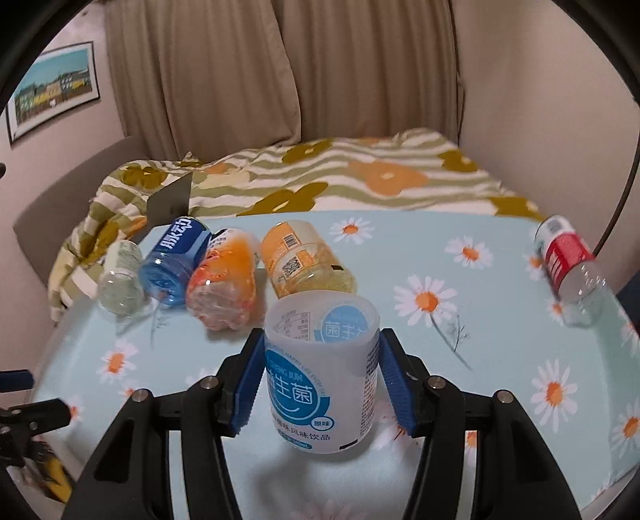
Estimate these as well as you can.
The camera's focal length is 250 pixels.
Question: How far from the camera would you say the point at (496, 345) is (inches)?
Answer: That's 6.4in.

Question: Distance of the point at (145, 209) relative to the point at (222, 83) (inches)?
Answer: 34.8in

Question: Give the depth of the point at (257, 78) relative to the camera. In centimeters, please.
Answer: 103.1cm, roughly.

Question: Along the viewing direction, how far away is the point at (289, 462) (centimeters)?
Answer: Somewhere near 12.5cm.

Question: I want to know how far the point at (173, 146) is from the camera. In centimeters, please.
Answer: Maybe 131.9cm.

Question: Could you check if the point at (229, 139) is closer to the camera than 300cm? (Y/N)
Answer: Y

